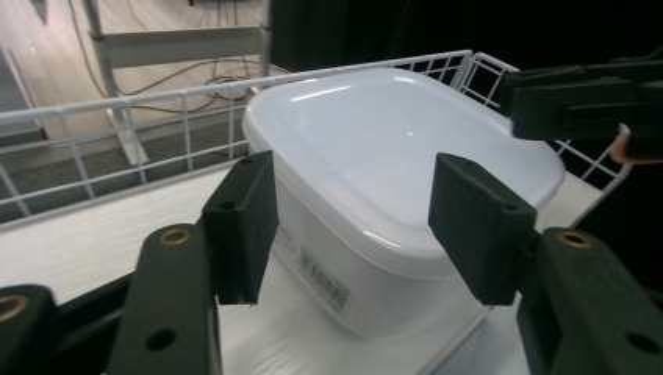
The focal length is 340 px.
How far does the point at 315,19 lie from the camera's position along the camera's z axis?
1401mm

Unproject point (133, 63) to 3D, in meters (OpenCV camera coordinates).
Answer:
(-0.827, -0.521, 1.408)

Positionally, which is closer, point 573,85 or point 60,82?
point 573,85

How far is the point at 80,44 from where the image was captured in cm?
195.5

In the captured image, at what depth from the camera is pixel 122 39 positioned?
133.8cm

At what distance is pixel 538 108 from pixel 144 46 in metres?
1.597

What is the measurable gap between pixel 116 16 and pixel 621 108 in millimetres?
2678

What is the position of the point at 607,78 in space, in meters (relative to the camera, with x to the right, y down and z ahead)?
(0.124, -0.049, 0.151)

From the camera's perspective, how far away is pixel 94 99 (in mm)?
1635

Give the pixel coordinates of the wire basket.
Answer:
(94, 124)

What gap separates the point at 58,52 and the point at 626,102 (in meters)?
2.497

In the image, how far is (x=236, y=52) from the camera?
154.3 centimetres

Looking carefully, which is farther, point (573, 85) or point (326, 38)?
point (326, 38)

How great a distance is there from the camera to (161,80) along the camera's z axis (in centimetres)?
184.4

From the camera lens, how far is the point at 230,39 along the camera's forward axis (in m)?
1.493

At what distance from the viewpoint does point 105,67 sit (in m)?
1.339
